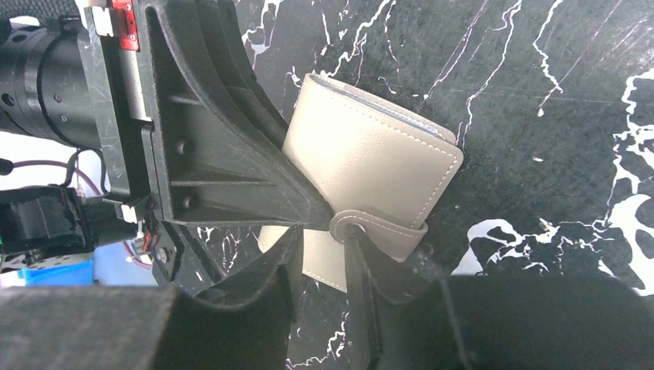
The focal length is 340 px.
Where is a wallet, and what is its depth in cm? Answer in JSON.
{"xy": [375, 156], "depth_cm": 14.9}
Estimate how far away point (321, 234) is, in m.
0.182
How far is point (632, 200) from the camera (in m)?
0.112
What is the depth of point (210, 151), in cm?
15.8
